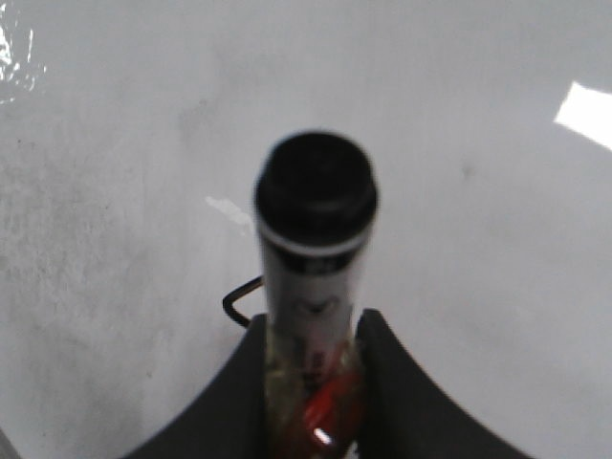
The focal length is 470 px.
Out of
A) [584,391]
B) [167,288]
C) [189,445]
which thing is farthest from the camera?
[167,288]

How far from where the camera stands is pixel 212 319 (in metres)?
0.189

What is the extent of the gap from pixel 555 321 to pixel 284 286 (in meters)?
0.110

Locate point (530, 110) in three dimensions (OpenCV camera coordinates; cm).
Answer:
(7.6, -3.8, 16.3)

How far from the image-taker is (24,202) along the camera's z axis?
0.762 ft

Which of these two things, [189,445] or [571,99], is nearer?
[189,445]

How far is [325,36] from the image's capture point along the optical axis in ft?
0.640

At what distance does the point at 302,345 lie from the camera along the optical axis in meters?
0.092

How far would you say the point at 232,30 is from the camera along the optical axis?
211mm

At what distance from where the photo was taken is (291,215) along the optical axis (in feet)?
0.203

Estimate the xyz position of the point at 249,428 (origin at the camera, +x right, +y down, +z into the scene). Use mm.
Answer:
(-9, 31, 70)

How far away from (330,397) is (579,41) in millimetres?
149

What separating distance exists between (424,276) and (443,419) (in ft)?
0.317

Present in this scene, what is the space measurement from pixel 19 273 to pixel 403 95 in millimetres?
194

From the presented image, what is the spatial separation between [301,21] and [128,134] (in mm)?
94

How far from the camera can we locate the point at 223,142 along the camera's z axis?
0.202 m

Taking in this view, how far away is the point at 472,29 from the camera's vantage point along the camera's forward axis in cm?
17.5

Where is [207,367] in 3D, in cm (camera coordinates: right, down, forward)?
(-4.0, 5.9, 18.6)

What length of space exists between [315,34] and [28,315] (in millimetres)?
181

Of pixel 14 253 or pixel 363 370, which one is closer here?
pixel 363 370

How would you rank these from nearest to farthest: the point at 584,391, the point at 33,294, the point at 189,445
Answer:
the point at 189,445
the point at 584,391
the point at 33,294

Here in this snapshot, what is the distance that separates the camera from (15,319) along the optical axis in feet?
0.721

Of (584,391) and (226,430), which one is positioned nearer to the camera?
(226,430)
